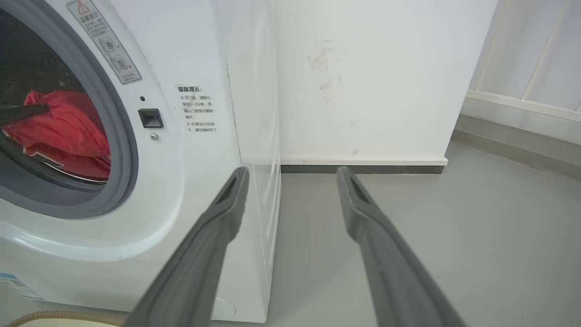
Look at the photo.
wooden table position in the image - No wooden table visible.
